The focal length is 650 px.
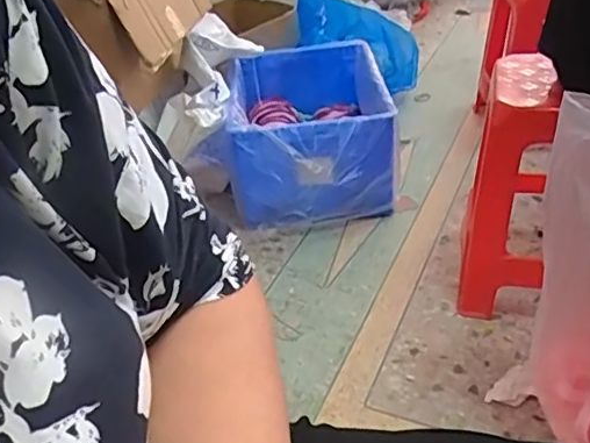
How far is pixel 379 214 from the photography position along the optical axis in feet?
5.573

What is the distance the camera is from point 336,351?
1.351 meters

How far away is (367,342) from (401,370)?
100mm

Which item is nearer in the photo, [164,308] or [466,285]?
[164,308]

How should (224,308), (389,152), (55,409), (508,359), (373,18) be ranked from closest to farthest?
(55,409)
(224,308)
(508,359)
(389,152)
(373,18)

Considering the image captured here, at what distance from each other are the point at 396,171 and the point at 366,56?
393 mm

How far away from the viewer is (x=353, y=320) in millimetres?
1420

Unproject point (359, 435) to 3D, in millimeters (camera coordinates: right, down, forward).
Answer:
(50, 167, 507)

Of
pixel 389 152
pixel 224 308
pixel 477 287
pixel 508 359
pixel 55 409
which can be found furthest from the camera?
pixel 389 152

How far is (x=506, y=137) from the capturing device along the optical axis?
134.3 centimetres

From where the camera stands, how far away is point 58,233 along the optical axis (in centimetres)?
23.9

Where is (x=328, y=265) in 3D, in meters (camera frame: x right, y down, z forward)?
(0.082, 0.109, 1.596)

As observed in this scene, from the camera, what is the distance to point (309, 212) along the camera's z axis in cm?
157.8

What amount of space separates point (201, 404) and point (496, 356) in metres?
1.100

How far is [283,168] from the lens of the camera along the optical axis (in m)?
1.538

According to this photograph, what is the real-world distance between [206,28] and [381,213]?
0.730 metres

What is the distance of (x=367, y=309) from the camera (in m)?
1.430

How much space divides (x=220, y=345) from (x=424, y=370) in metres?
1.008

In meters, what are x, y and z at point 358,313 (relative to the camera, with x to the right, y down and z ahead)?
(0.140, 0.203, 1.433)

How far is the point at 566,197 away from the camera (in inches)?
33.98

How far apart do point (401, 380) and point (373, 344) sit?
98 mm

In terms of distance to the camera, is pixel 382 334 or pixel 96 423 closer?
pixel 96 423

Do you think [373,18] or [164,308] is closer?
[164,308]
